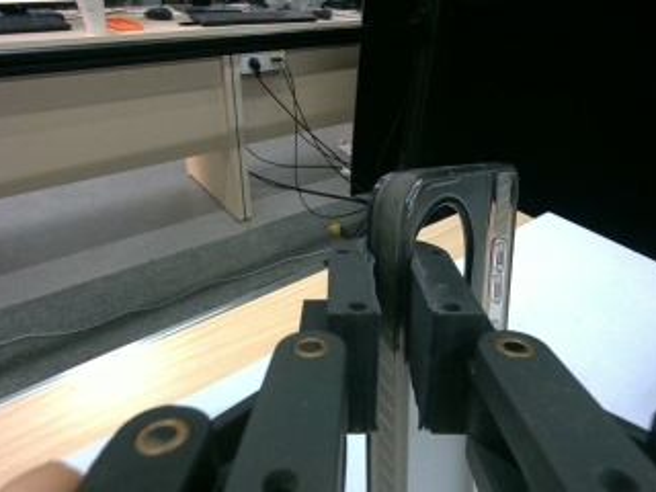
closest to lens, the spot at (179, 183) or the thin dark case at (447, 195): The thin dark case at (447, 195)
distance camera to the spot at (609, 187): 1061 mm
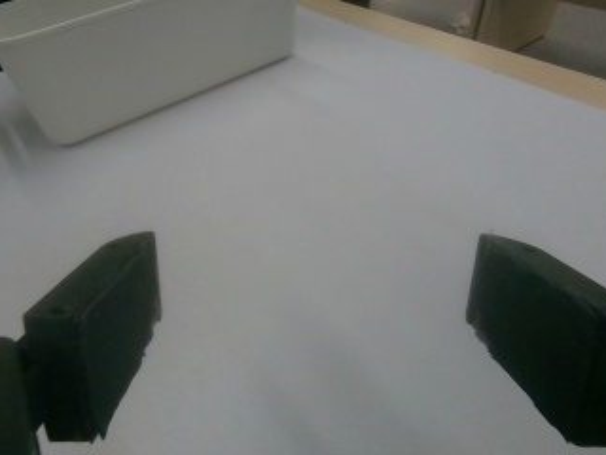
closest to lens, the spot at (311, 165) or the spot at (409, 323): The spot at (409, 323)
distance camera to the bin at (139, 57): 330 mm
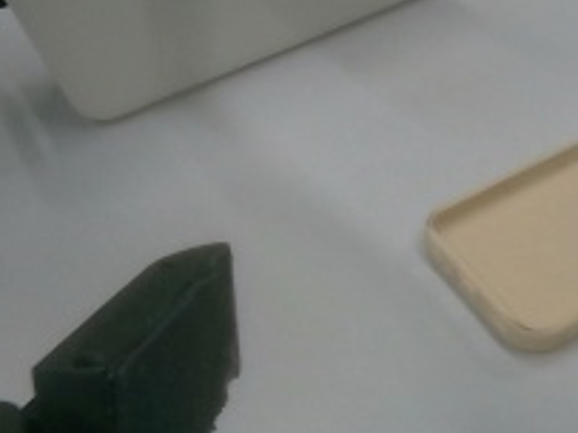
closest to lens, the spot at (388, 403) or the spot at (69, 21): The spot at (388, 403)
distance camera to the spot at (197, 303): 87 mm
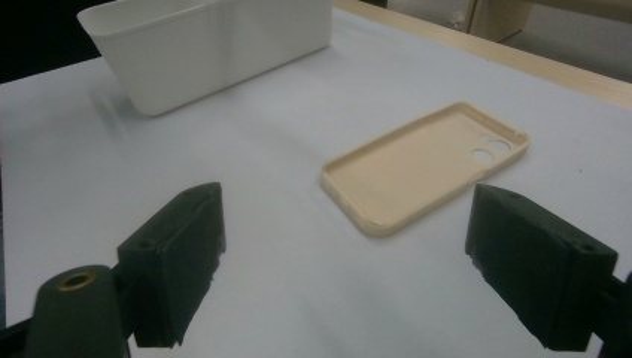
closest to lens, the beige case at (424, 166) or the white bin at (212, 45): The beige case
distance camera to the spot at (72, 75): 428 mm
